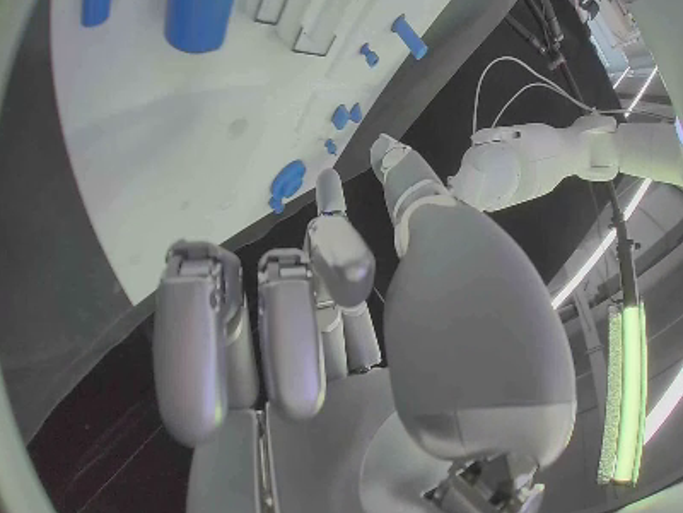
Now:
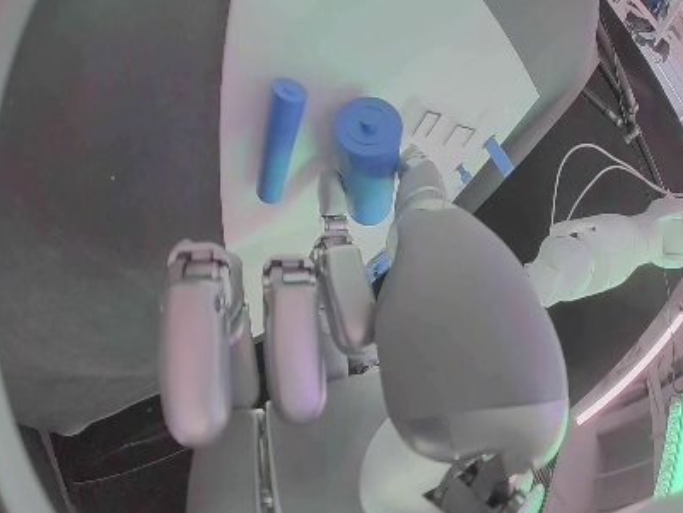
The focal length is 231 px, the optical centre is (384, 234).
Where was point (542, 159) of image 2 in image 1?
[464, 82]
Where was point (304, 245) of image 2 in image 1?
[171, 127]
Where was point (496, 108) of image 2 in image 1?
out of view
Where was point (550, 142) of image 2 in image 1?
[473, 65]
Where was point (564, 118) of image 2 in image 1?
[487, 42]
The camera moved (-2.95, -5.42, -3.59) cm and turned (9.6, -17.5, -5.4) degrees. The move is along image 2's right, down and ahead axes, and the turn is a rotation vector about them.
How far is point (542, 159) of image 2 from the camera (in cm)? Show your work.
Match in image 1: (464, 82)
Lens distortion: too large to triangulate
Depth ≈ 61.9 cm
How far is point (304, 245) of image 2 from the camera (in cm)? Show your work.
Match in image 1: (171, 127)
Lens distortion: too large to triangulate
Depth ≈ 19.1 cm
